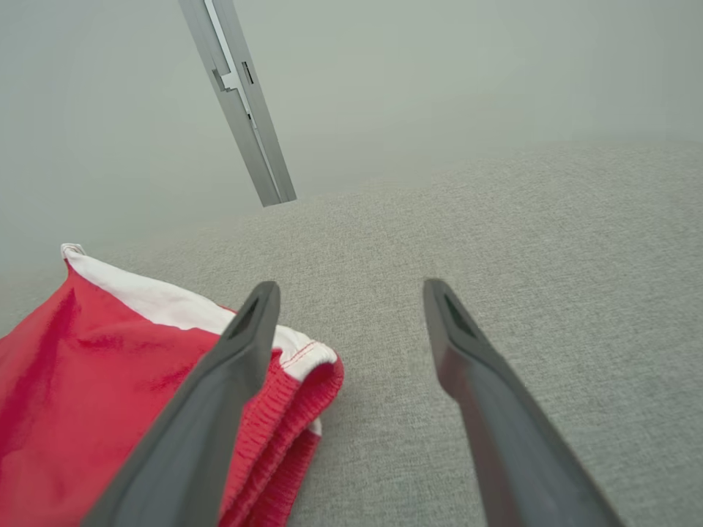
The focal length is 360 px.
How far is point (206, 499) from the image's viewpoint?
6.1 cm

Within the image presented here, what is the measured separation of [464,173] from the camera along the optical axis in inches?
15.32

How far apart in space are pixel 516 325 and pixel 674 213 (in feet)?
0.54

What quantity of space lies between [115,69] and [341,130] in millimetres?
401

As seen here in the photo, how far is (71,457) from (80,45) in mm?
665

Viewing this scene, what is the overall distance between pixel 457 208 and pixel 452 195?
28 mm

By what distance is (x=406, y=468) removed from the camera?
161mm

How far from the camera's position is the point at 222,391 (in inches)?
2.82

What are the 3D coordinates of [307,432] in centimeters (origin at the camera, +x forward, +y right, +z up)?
(17.0, -2.0, -8.0)

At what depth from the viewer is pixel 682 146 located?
35.1 cm

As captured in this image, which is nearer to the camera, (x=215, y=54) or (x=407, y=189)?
(x=407, y=189)

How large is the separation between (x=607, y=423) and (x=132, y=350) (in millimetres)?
270

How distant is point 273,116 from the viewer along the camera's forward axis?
64.7 centimetres

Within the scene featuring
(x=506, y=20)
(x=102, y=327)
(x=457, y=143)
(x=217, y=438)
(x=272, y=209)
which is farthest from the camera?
(x=457, y=143)

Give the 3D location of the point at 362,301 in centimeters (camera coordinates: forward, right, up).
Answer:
(24.6, 0.8, -2.6)

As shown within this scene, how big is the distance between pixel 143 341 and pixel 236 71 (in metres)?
0.53

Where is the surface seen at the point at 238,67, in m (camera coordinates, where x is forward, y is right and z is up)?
(0.599, -0.191, 0.332)

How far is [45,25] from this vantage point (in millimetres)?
540

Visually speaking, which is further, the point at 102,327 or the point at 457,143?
the point at 457,143

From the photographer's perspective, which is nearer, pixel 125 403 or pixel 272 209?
pixel 125 403

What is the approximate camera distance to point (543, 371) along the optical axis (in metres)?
0.18

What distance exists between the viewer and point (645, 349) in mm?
181

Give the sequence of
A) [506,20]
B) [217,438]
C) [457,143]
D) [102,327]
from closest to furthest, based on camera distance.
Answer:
[217,438] → [102,327] → [506,20] → [457,143]
